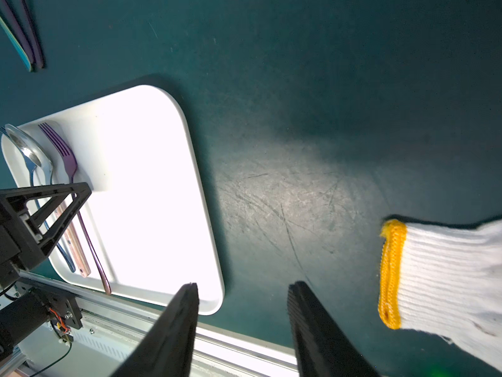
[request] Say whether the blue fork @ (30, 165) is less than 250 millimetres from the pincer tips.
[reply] No.
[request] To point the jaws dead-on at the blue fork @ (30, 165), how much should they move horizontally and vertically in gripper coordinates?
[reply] Left by 291 millimetres / down by 20 millimetres.
